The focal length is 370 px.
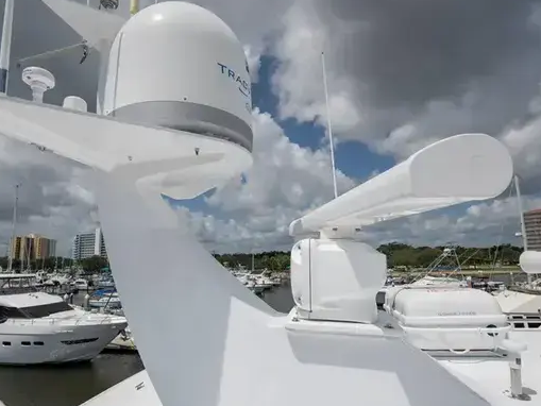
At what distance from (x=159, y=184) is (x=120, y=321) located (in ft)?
56.1

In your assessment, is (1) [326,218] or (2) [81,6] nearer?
(1) [326,218]

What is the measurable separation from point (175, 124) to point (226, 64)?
64cm

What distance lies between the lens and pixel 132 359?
18.0m

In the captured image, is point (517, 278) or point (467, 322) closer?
point (467, 322)

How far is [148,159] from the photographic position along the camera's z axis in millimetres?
2693

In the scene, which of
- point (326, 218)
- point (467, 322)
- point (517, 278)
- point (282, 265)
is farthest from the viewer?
point (282, 265)

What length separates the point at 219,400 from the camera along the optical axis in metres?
2.36

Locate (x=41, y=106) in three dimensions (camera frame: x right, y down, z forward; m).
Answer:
(-1.27, -0.53, 2.10)

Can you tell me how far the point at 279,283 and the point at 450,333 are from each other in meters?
59.1

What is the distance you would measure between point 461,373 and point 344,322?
141 cm

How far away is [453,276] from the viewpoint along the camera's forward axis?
19059 mm

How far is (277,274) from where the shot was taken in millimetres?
68922

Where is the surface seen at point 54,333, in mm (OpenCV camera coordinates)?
(-9306, 5636, 15914)

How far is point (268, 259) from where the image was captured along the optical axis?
70353mm

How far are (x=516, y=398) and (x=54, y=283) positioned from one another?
51369mm

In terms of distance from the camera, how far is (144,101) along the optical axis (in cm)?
251

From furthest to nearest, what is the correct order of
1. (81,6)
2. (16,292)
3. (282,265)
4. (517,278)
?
(282,265), (517,278), (16,292), (81,6)

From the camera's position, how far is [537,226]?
1580 cm

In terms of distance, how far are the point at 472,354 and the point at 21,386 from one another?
1671 cm

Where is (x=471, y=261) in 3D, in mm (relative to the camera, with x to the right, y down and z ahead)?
(26199, 7730, 47162)

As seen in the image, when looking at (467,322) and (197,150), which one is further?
(467,322)

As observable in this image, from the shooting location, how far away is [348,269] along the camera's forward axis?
2333mm
